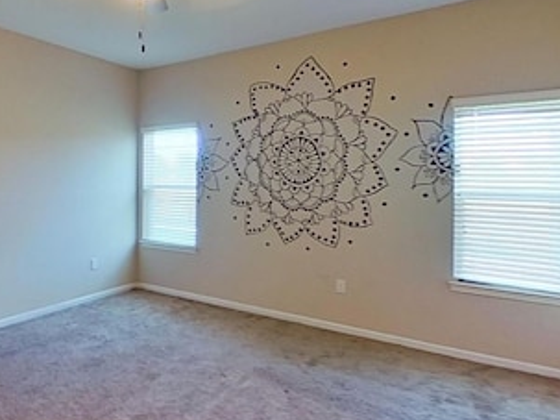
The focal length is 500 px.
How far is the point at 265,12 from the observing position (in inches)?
162

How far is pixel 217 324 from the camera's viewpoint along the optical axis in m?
4.75

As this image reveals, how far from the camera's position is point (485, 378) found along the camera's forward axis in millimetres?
3842

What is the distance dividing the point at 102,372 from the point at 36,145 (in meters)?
2.43

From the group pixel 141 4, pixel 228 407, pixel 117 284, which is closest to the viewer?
pixel 228 407

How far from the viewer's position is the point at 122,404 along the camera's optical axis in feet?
9.68

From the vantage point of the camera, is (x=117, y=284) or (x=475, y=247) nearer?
(x=475, y=247)

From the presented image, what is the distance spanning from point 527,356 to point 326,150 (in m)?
2.27

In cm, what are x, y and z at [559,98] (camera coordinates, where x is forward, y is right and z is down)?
(384, 187, -76)

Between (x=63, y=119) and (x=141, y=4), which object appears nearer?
(x=141, y=4)

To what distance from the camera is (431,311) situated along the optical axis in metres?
4.37

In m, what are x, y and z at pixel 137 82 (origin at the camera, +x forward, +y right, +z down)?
(5.89, -1.77, -1.57)

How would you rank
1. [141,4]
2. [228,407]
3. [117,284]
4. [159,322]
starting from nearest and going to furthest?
[228,407], [141,4], [159,322], [117,284]

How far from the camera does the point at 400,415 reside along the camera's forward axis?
123 inches

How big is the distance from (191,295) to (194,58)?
2677mm

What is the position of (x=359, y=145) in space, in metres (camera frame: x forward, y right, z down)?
(4.64, 0.66, -0.58)

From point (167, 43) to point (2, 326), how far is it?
3164 millimetres

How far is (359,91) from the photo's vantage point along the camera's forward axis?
4.62 m

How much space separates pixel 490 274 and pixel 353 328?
1.23 metres

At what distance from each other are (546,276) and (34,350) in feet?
12.8

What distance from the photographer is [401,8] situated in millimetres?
4240

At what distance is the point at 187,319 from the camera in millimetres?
4852

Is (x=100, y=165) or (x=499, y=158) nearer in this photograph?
(x=499, y=158)
